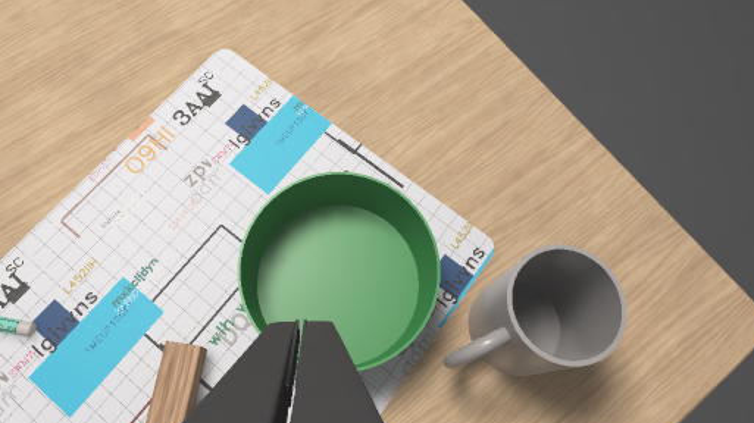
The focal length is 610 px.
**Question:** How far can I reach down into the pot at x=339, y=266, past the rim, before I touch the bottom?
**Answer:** 0.055 m

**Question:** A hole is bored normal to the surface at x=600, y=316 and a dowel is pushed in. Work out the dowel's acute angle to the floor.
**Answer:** 0°

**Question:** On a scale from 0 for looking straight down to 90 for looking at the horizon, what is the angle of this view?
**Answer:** 18°

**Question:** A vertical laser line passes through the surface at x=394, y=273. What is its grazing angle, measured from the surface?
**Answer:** 90°

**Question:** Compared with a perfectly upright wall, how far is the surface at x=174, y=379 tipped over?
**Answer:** 90°

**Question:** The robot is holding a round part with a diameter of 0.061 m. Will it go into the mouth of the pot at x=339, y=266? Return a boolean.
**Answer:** True

